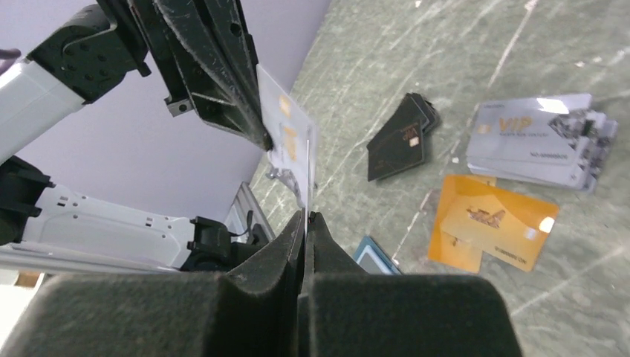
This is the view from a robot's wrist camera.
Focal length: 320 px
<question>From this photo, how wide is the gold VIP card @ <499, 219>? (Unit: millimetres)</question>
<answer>Best guess: 53 millimeters.</answer>
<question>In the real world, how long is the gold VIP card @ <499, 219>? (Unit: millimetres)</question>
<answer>About 85 millimeters.</answer>
